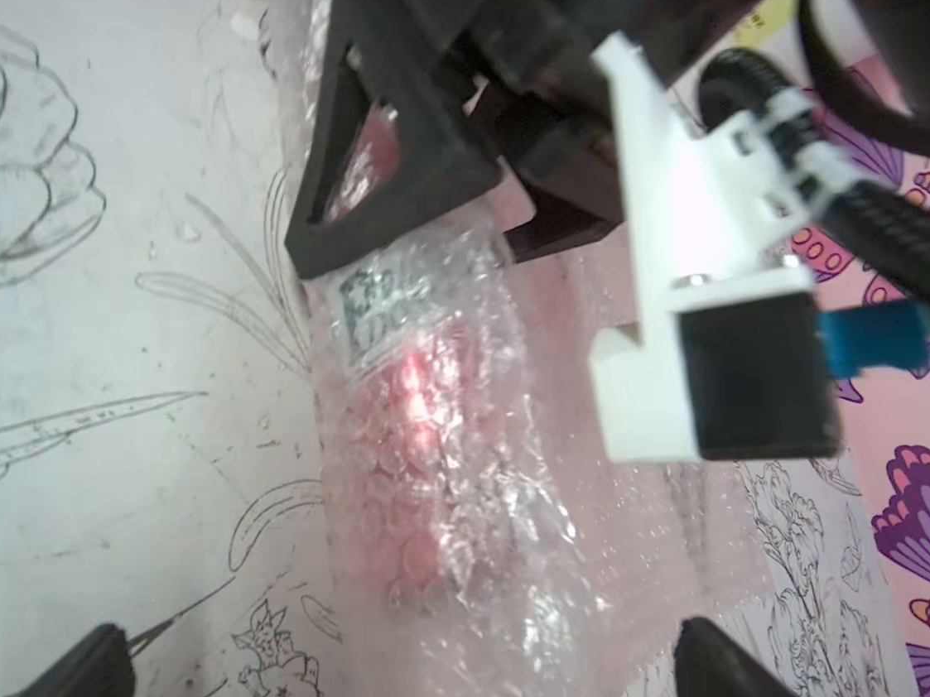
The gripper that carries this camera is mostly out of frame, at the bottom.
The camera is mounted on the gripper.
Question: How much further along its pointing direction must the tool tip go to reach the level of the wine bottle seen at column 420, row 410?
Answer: Close to 74mm.

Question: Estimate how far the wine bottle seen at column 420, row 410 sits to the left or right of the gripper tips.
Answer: For the wine bottle seen at column 420, row 410: 4mm to the right.

